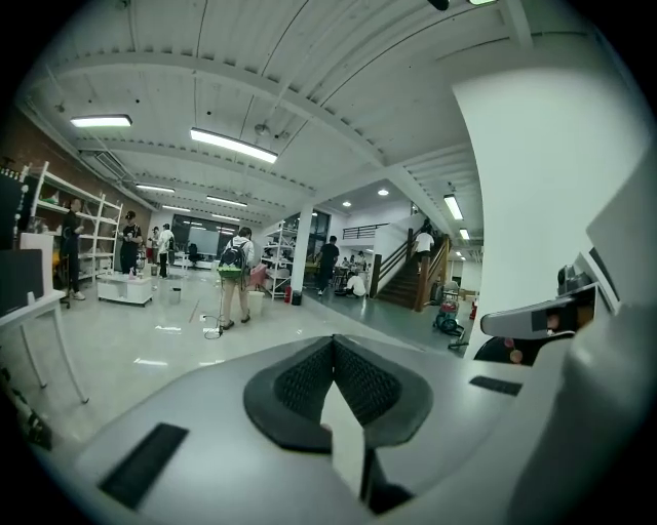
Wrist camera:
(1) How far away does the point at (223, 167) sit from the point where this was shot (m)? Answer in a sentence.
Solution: The distance from the camera to the point at (223, 167) is 2.47 m.
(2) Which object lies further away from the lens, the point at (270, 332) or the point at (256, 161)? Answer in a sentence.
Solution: Looking at the point at (270, 332) and the point at (256, 161), the one further back is the point at (256, 161).
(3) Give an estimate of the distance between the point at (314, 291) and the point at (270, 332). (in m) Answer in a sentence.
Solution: The direct distance between the point at (314, 291) and the point at (270, 332) works out to 2.25 m.
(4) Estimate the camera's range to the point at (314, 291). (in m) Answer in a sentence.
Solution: Seen from the camera, the point at (314, 291) lies at a depth of 4.30 m.
